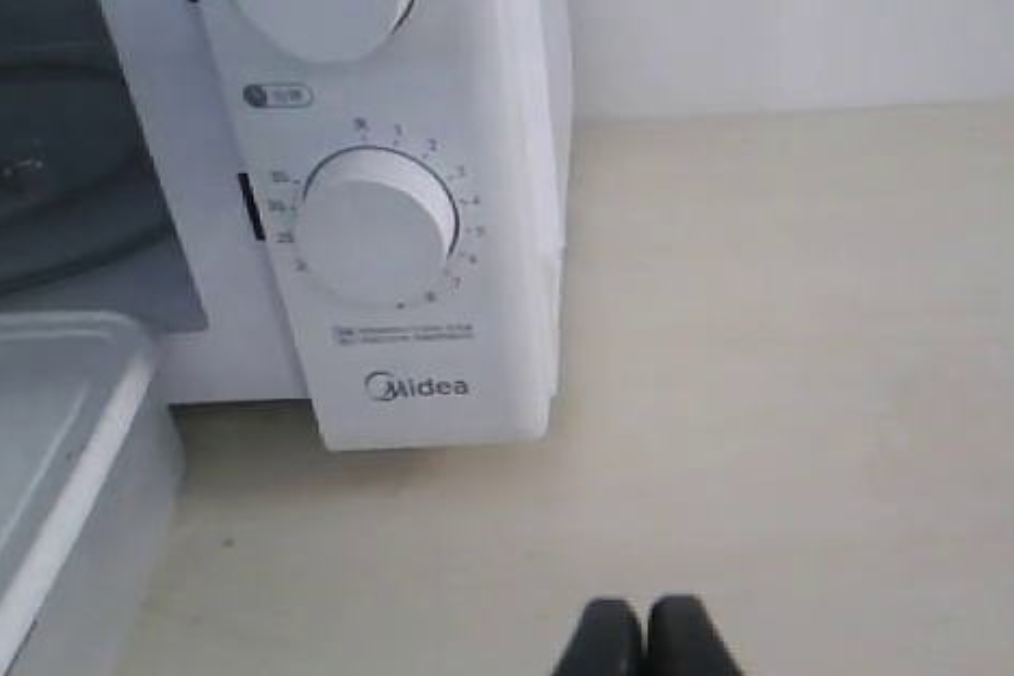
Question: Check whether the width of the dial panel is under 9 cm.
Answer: Yes.

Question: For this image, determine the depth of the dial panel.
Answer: About 31.4 cm.

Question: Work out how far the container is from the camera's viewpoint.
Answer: About 29.4 cm.

